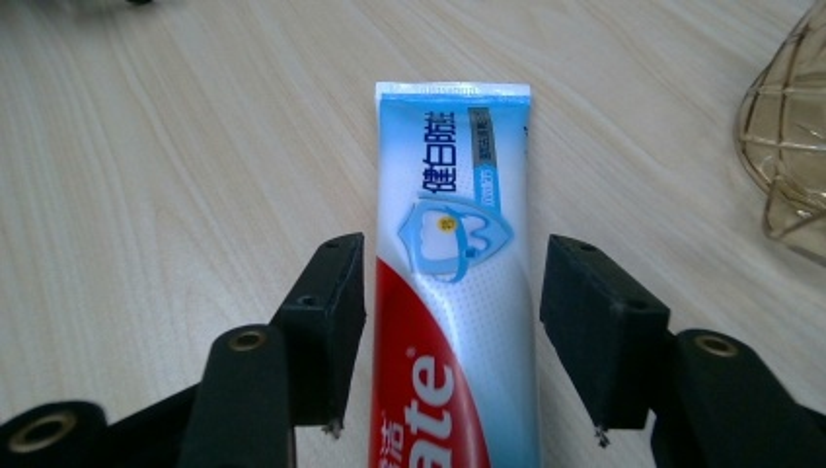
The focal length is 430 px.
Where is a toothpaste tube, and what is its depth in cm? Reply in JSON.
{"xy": [452, 195], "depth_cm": 12.5}
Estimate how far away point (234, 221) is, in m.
0.158
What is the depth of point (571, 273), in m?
0.084
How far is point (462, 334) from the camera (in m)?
0.104
